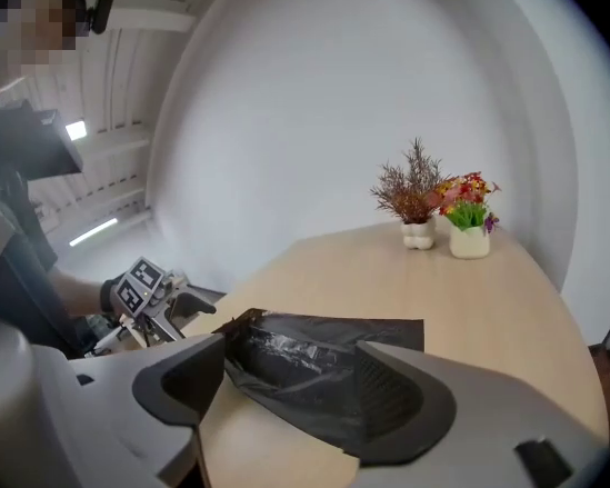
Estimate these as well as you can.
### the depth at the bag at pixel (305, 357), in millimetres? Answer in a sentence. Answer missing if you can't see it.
From where the picture was taken, the bag at pixel (305, 357) is about 228 mm away.

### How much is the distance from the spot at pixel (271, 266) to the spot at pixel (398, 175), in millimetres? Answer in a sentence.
The vector from the spot at pixel (271, 266) to the spot at pixel (398, 175) has a length of 682 mm.

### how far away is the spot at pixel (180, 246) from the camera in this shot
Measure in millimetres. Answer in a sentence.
The spot at pixel (180, 246) is at a depth of 2616 mm.

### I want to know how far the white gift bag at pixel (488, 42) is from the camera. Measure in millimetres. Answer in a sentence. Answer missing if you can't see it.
missing

